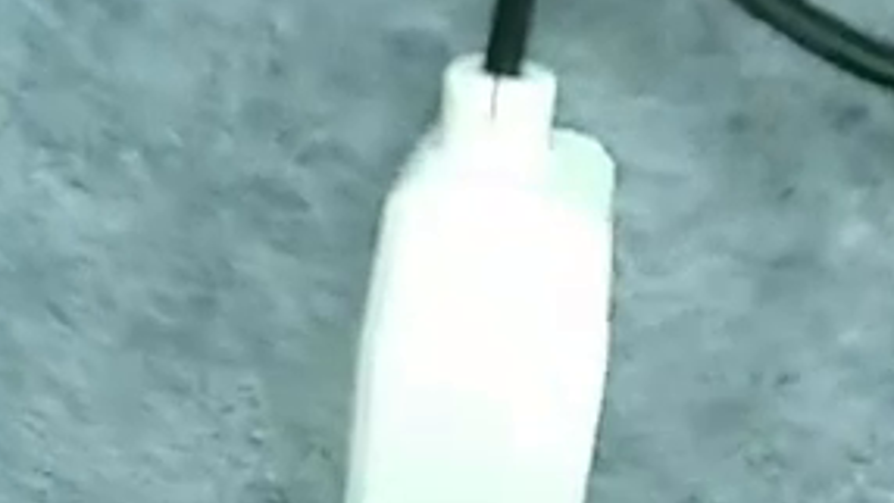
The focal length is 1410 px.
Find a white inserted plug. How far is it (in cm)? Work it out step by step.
Location: (492, 273)
Opposite edges: (360, 358), (601, 396)
Size in the image = √((601 − 360)² + (396 − 358)²) = 244 px
Physical size ≈ 2.3 cm
Depth = focal length × physical size / size in the image = 1410 × 2.3 / 244 = 13.3 cm
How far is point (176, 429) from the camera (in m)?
0.163
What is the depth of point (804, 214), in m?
0.139
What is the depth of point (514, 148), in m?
0.126
